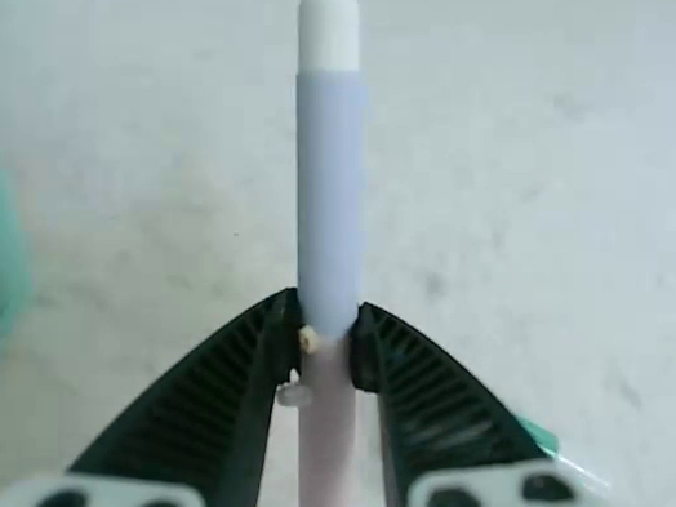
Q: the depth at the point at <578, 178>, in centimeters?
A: I'd say 28.6 cm.
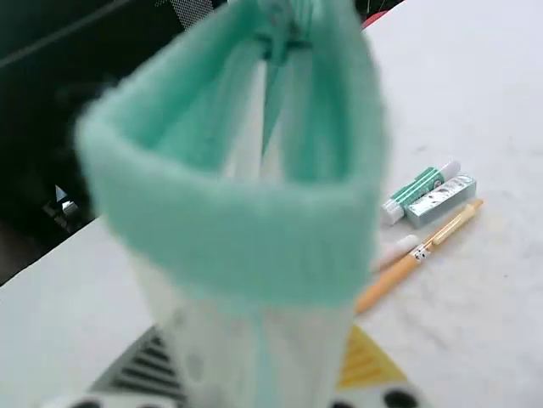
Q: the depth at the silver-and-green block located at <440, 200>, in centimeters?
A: I'd say 31.6 cm.
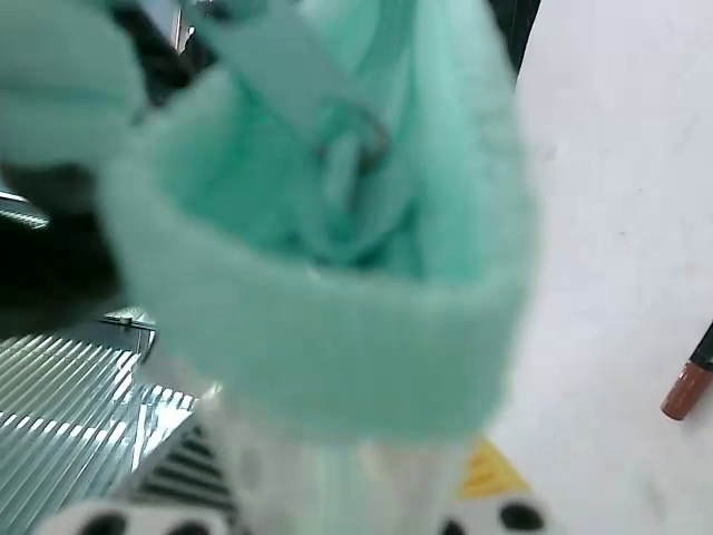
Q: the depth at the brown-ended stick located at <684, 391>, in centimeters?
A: I'd say 20.5 cm.
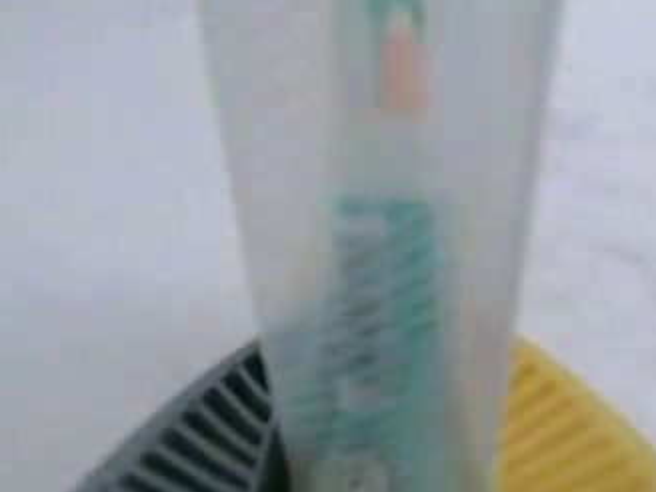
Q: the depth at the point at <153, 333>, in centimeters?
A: I'd say 30.2 cm.
